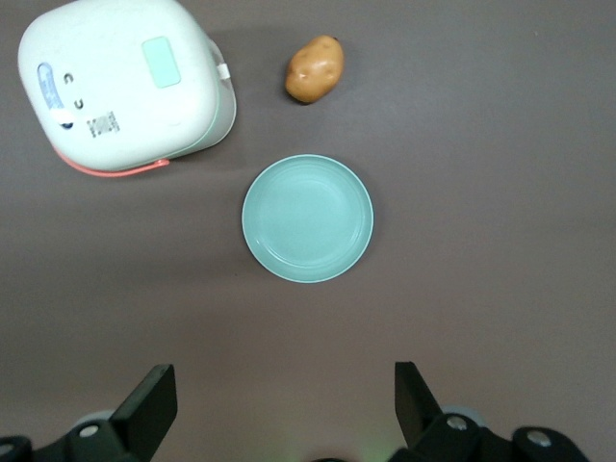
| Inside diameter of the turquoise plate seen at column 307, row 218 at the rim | 0.18m |
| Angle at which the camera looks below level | 77 degrees |
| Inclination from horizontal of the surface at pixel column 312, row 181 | 2 degrees |
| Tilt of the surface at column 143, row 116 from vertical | 86 degrees |
